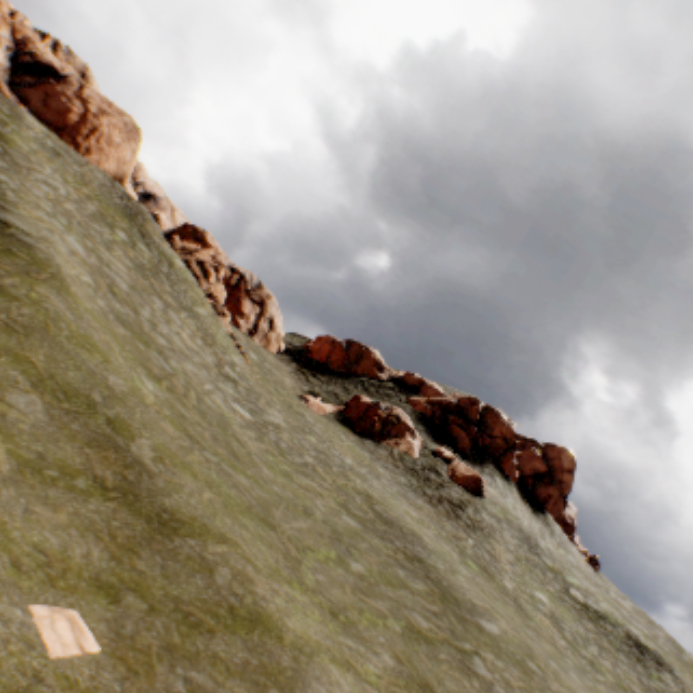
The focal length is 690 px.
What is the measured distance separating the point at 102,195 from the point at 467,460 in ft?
105

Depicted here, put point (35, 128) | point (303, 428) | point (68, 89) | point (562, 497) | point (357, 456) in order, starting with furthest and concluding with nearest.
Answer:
1. point (562, 497)
2. point (68, 89)
3. point (35, 128)
4. point (357, 456)
5. point (303, 428)

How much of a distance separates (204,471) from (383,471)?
76.7ft

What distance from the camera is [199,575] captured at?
51.1 ft

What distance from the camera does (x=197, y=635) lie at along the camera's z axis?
13580mm

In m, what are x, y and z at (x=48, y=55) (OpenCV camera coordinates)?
(-21.12, -20.71, 55.17)

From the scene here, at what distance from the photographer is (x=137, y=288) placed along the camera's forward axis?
34862mm

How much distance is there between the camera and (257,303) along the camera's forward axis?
58691mm

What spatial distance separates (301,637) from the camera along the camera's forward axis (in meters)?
15.8

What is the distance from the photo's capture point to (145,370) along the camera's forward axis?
2555 cm

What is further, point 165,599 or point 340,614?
point 340,614

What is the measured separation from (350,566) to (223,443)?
654 cm

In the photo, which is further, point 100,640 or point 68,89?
point 68,89

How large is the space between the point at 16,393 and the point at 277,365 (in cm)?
3727

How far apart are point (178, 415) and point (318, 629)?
393 inches

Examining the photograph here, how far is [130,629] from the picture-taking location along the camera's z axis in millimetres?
12680

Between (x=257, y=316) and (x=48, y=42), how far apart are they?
37.8 m

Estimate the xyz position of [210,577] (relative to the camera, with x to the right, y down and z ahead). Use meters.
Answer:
(-3.01, 5.34, 15.75)

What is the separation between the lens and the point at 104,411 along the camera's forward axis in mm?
19353

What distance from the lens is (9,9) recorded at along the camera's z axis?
72657 millimetres

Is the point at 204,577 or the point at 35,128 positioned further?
the point at 35,128

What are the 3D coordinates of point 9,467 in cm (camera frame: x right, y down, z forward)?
(-656, 250, 1437)

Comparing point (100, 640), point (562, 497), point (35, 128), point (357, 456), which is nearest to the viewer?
point (100, 640)
